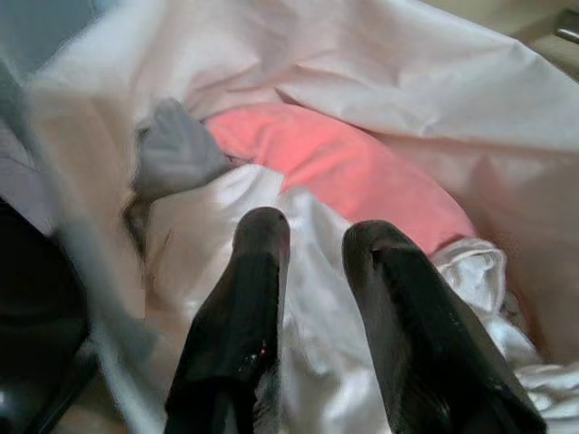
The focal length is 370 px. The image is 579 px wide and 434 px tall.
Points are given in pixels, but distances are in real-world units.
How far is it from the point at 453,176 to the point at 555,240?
0.098 metres

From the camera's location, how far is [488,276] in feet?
0.981

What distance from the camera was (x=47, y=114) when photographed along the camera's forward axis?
0.148 metres

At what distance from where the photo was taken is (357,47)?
0.284 metres

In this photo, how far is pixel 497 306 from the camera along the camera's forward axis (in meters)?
0.292

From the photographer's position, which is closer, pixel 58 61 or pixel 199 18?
pixel 58 61

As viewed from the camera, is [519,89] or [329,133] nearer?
[519,89]

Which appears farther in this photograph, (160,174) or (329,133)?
(329,133)

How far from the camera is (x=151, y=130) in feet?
0.842

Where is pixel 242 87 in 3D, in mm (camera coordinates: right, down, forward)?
(-37, -104, 313)

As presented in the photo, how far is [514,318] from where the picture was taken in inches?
12.16

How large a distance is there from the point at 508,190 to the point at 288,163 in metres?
0.197

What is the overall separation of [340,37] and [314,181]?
114 mm

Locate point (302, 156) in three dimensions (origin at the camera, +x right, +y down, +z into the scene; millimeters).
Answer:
(15, -46, 323)

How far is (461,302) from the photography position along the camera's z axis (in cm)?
6.8

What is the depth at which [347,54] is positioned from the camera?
29.2cm

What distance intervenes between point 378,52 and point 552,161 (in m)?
0.159

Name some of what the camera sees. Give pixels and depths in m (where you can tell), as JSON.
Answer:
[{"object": "white cloth", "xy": [308, 308]}, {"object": "pink garment", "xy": [362, 173], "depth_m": 0.331}]
